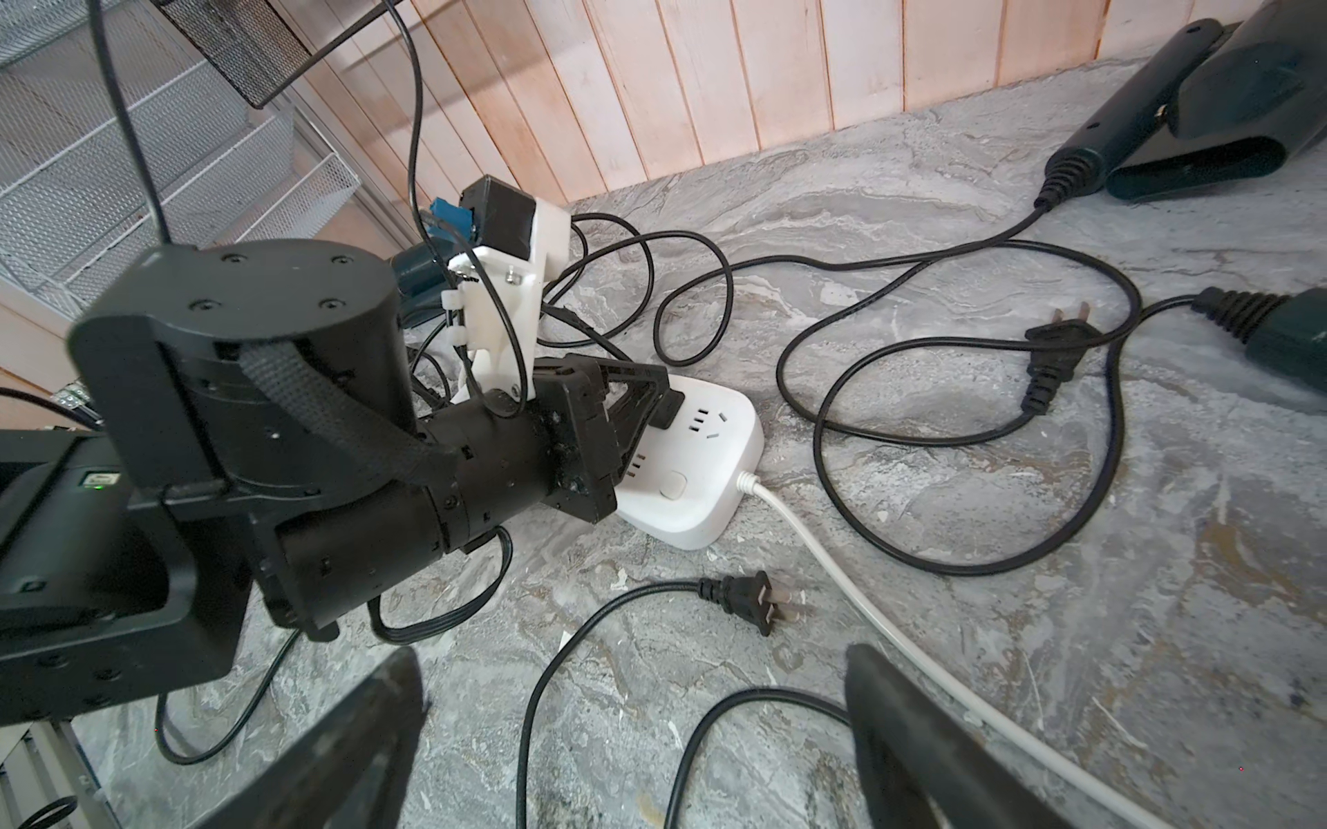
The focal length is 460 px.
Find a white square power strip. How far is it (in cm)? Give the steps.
Pixel: (679, 496)
Endpoints: (657, 537), (728, 388)
Size in pixels = sqrt((728 - 657)^2 + (537 - 388)^2) = 165 px
Actual size: about 9.8 cm
Depth = focal length * actual size / size in pixels = 460 * 9.8 / 165 = 27.3 cm
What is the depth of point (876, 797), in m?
0.09
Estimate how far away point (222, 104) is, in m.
0.56
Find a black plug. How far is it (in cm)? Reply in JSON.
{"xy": [1052, 367], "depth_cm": 24.2}
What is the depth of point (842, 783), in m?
0.20
